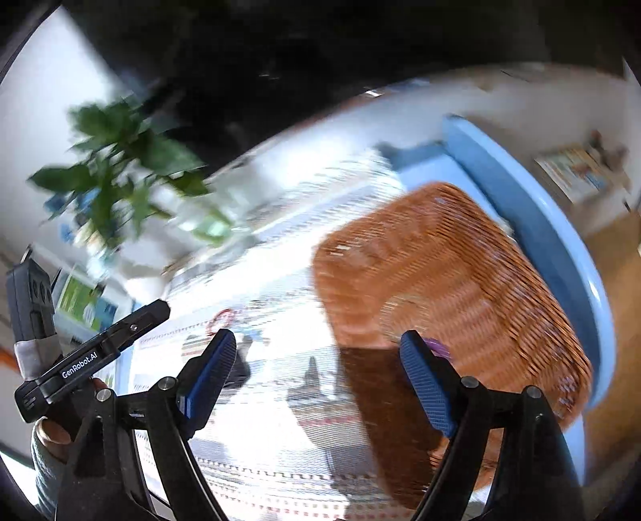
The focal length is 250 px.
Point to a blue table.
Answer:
(541, 225)

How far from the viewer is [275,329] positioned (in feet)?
1.108

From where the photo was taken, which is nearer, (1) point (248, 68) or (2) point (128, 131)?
(1) point (248, 68)

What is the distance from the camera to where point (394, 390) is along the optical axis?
0.656 ft

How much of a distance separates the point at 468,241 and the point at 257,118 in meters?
0.281

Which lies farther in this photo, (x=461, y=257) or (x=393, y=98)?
(x=393, y=98)

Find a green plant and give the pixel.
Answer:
(116, 160)

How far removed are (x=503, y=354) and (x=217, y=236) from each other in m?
0.467

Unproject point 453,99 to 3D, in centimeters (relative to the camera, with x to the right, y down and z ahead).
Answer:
(23.5, -29.2, 31.1)

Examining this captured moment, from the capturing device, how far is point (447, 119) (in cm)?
29.3

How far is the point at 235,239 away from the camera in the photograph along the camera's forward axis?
1.490 feet

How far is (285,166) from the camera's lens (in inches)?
16.70

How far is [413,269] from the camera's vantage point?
0.891 ft

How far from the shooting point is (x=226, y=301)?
416 millimetres

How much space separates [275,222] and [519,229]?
0.405 meters

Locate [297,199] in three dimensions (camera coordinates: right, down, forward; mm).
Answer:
(-41, -129, 462)

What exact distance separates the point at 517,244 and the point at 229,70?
389 millimetres

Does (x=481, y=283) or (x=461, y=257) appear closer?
(x=481, y=283)

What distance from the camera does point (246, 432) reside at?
0.269m
